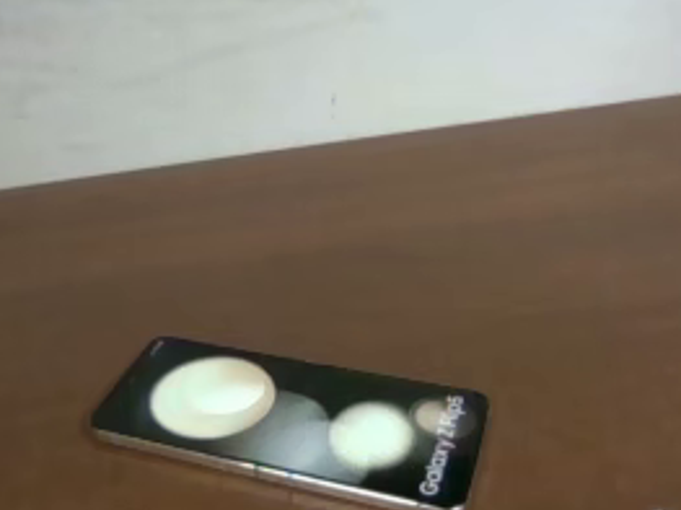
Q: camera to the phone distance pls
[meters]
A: 0.349
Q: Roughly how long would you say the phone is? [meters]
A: 0.166
